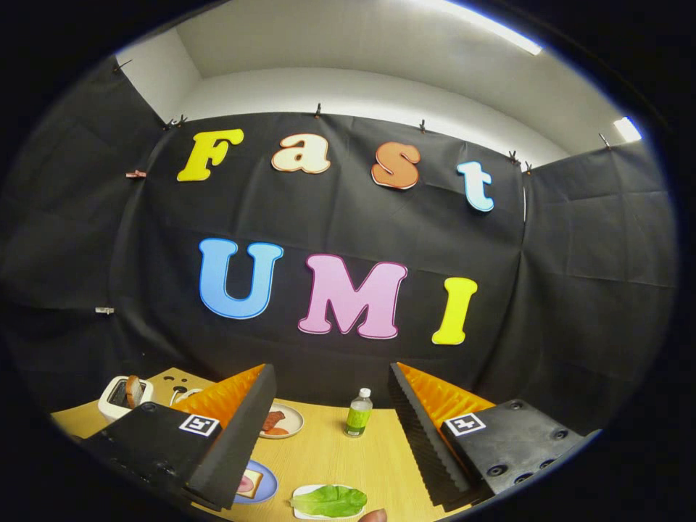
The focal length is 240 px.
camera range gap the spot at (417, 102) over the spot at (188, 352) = 35.2 cm
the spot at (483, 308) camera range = 83.2 cm
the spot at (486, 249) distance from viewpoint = 86.1 cm
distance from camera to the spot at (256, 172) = 87.0 cm
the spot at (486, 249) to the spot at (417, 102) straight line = 109.0 cm
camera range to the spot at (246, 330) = 76.5 cm
